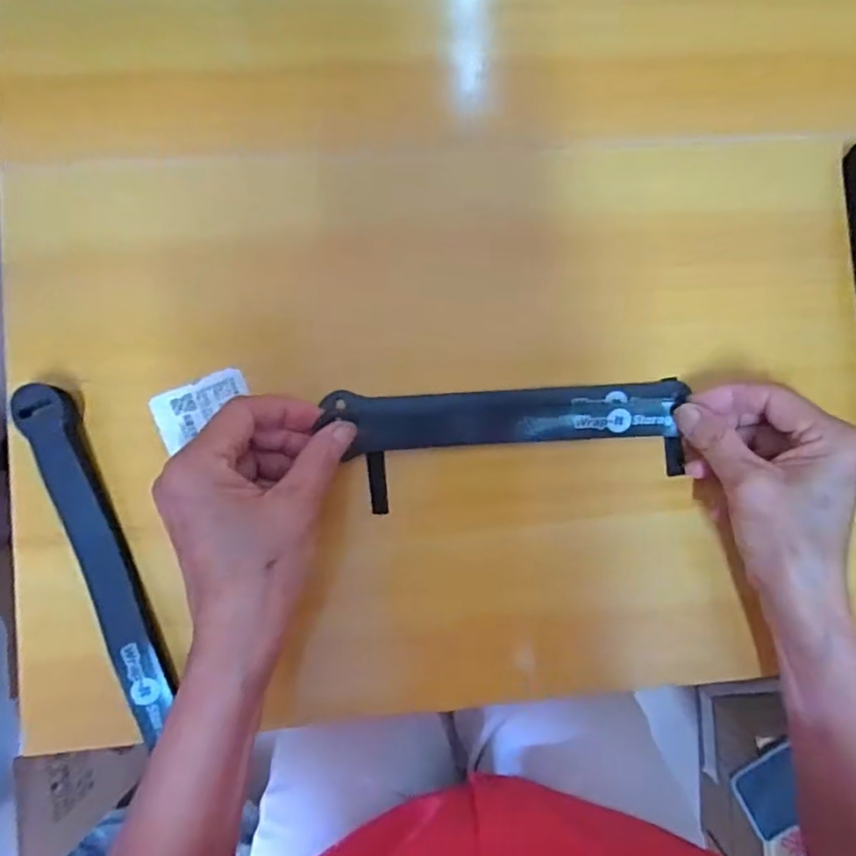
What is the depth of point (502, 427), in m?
0.333
